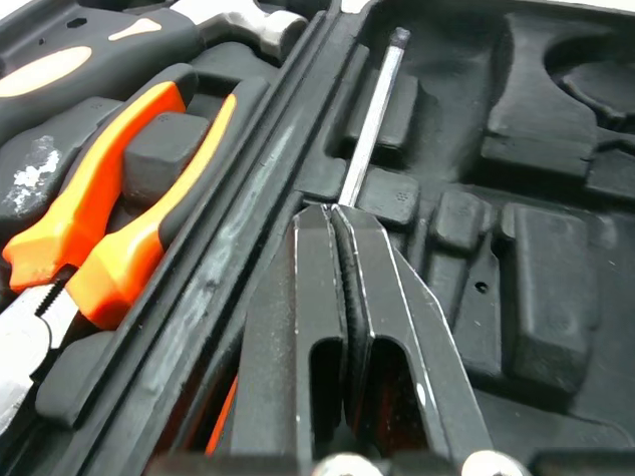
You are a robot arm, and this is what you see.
Estimate the distance that separates the surface at (141, 331) and the surface at (96, 97). Reply in plain English.
Answer:
4.3 inches or so.
1.5 inches: is the surface at (141, 331) farther than that from the camera?
Answer:
Yes
I'd like to know the distance between the surface at (98, 158) and the surface at (102, 86). Reply in plain English.
Answer:
approx 1.8 inches
By how much does the camera's distance to the surface at (96, 97) exceed its distance to the surface at (171, 325)? Reply in plain English.
Answer:
It's 2.3 inches deeper.
I'm checking: the surface at (102, 86) further than 3.1 inches from the camera?
Answer:
Yes
Judge whether the surface at (98, 158) lies more than 2 inches away from the camera.
Answer:
Yes
depth from camera for the surface at (559, 342)
Reply in plain English.
Answer:
It's roughly 3.7 inches from the lens.
